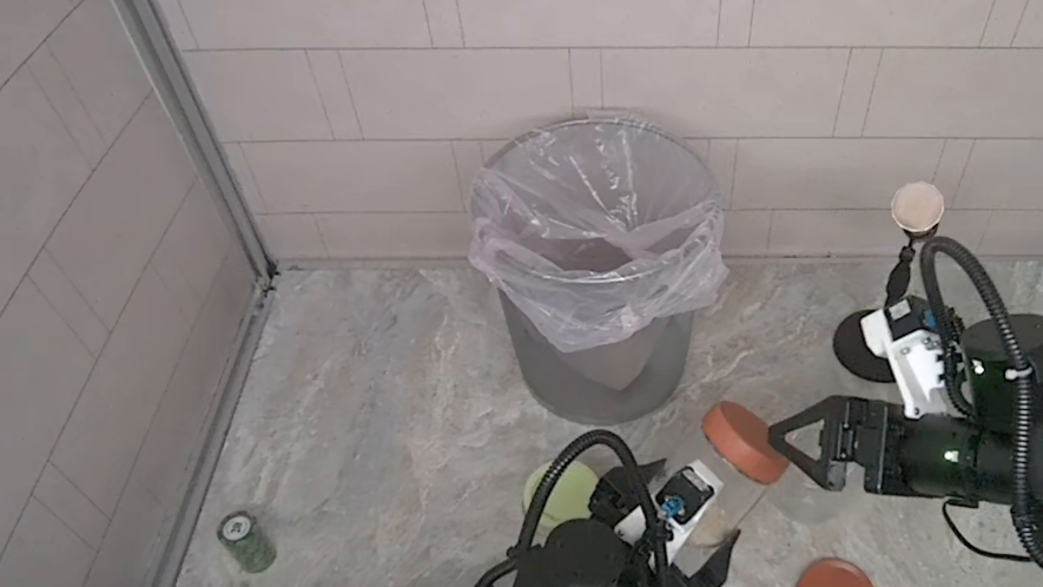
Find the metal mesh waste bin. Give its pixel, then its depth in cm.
(550, 374), 107.3 cm
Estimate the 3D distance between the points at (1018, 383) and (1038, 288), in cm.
77.8
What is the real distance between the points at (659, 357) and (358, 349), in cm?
39.2
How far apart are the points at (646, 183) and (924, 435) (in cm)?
49.5
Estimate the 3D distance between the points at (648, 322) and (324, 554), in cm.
43.5
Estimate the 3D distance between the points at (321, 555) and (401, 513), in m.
0.093
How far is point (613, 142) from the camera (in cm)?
98.8
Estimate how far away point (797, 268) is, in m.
1.227
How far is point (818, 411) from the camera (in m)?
0.621
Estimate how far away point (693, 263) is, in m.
0.872
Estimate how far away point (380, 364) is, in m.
1.110
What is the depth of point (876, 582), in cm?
92.4
